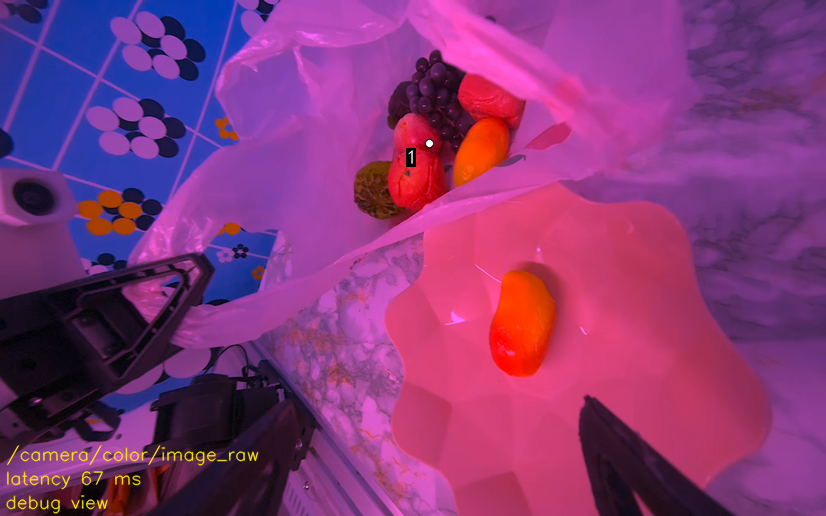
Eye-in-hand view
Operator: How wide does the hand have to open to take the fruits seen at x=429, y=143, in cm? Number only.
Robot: 5.1
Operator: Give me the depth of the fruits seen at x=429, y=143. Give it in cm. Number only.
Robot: 34.1
